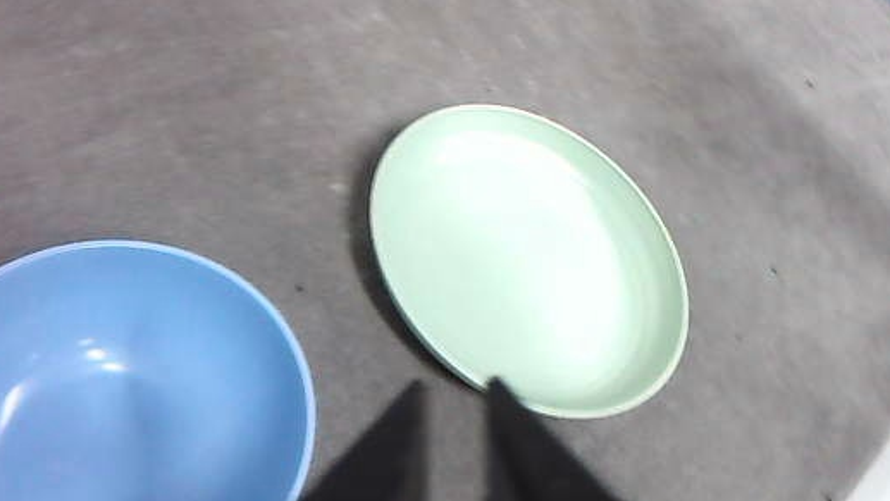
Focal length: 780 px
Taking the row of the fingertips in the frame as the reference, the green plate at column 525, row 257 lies above it.
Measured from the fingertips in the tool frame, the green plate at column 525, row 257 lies 39 mm to the right, 115 mm down and 320 mm forward.
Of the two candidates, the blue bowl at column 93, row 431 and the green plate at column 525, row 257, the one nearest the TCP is the blue bowl.
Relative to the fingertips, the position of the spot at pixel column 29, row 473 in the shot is lower.
